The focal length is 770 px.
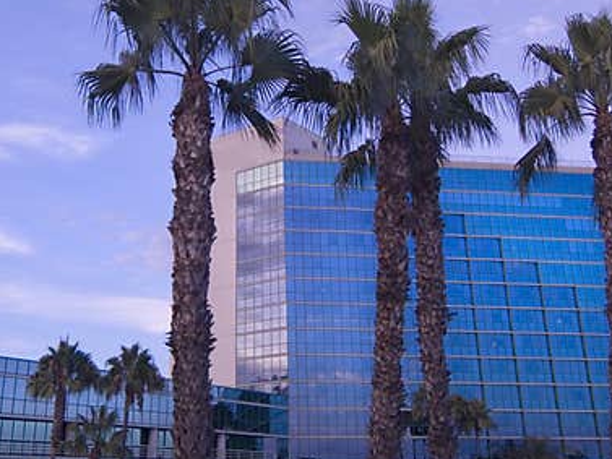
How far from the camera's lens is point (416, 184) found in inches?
707

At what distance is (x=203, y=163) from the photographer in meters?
14.0

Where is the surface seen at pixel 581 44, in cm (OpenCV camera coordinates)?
(691, -468, 1934)

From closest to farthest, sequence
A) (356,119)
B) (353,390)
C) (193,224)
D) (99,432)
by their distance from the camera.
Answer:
(193,224), (356,119), (99,432), (353,390)

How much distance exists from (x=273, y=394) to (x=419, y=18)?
60.2 m

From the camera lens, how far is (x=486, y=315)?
8025 cm

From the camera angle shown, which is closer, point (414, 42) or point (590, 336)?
point (414, 42)

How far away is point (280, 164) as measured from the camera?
260 ft

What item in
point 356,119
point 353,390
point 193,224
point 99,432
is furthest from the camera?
point 353,390

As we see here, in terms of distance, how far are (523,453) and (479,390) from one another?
8252 millimetres

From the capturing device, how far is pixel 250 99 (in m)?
15.7

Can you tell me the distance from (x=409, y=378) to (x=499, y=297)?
12.9m

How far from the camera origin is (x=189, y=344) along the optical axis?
42.4 feet

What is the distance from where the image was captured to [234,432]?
67568 millimetres

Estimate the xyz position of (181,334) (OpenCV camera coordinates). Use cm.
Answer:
(-212, 176, 1294)

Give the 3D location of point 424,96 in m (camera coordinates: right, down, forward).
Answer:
(2.71, -3.09, 17.63)

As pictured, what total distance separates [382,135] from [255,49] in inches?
153

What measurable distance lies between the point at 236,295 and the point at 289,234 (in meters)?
8.37

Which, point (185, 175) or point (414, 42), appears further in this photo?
point (414, 42)

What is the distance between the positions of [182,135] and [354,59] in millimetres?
5049

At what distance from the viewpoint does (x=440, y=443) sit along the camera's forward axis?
16996 millimetres

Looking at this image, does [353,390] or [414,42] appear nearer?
[414,42]

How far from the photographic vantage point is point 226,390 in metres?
68.0
